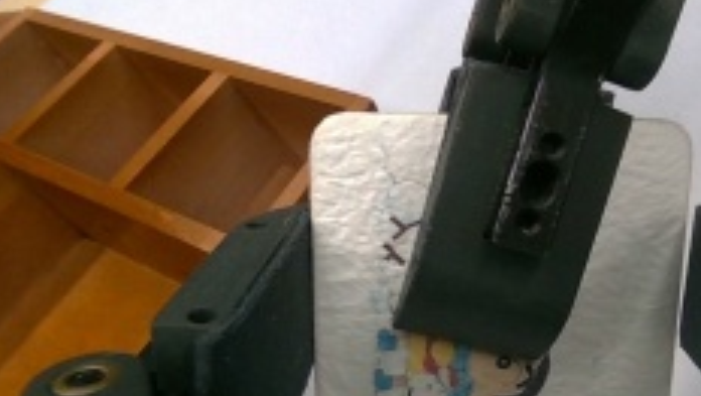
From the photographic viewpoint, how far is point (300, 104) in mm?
235

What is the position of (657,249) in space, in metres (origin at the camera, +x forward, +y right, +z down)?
(0.087, 0.043, 0.007)

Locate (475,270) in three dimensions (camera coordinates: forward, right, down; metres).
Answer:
(0.089, 0.018, 0.010)

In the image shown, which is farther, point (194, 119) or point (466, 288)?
point (194, 119)

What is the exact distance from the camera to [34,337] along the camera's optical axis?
0.267 metres

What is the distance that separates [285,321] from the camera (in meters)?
0.084

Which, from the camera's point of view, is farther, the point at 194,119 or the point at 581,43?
the point at 194,119

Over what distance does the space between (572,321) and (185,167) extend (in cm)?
18.1

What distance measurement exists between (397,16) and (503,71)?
9.95 inches

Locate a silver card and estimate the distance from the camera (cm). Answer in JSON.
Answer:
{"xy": [629, 306], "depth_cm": 8.7}

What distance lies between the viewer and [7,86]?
1.051 feet

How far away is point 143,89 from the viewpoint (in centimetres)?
29.6

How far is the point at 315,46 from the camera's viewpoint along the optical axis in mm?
332

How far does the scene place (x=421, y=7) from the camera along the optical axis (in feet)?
1.071

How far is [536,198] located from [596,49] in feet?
0.068

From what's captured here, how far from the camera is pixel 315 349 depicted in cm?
9.5

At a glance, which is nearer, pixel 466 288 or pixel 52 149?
pixel 466 288
